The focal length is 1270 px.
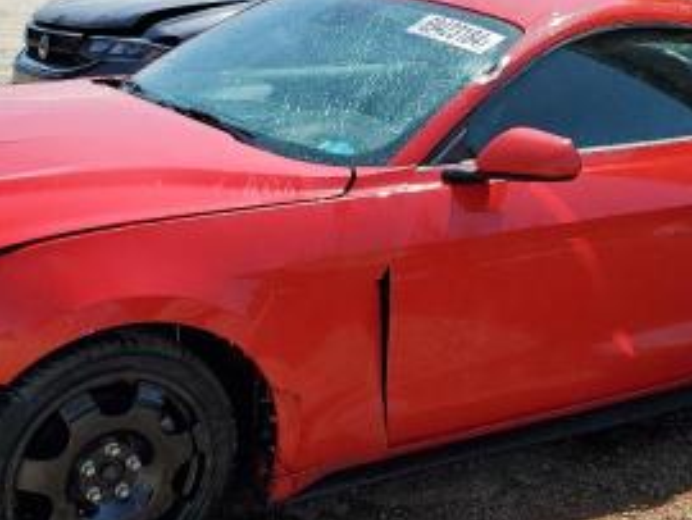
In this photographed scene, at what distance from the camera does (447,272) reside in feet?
11.1

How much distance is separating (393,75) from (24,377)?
1497 millimetres

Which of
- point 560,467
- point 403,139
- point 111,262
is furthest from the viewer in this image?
point 560,467

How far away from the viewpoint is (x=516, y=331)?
3550mm

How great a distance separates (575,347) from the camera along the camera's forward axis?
3699 millimetres

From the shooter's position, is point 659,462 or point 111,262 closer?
point 111,262

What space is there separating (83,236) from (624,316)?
1.69 m

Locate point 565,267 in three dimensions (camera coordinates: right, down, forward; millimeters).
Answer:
(616, 23, 3603)

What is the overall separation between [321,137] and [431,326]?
2.04ft

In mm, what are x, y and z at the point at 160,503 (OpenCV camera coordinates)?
(-467, 611, 3167)

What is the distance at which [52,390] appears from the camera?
2.89 m

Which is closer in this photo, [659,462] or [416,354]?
[416,354]

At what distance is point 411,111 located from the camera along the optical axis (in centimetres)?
358

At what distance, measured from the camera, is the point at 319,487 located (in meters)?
3.35

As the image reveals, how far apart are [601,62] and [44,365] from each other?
6.41 ft

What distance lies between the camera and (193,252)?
3.02 m

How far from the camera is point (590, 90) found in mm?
3843

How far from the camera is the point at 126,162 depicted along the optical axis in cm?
322

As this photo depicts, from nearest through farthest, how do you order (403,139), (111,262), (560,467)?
1. (111,262)
2. (403,139)
3. (560,467)

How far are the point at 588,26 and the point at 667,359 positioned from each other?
3.44ft

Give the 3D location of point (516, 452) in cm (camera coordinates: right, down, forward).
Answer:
(53, 60, 397)

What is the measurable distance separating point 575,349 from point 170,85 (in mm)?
1555
